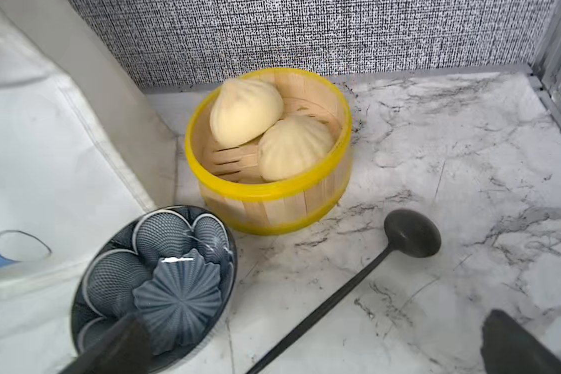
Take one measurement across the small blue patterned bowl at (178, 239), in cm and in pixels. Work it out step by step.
Actual size ≈ 10.5 cm
Opposite edges: (89, 265), (225, 306)
Apparent size = √((225 - 89)² + (306 - 265)²) = 142 px
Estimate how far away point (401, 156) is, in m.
0.37
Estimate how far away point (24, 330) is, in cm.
28.0
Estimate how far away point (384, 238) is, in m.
0.31
